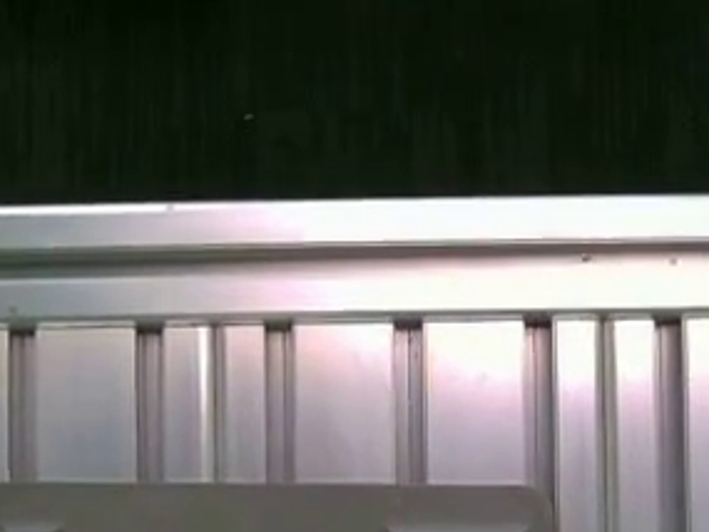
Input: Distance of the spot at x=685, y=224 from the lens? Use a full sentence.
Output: The spot at x=685, y=224 appears at a camera distance of 301 millimeters.
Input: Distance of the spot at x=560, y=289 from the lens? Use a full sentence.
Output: The spot at x=560, y=289 appears at a camera distance of 301 millimeters.
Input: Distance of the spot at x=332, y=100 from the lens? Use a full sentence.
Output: The spot at x=332, y=100 appears at a camera distance of 1165 millimeters.
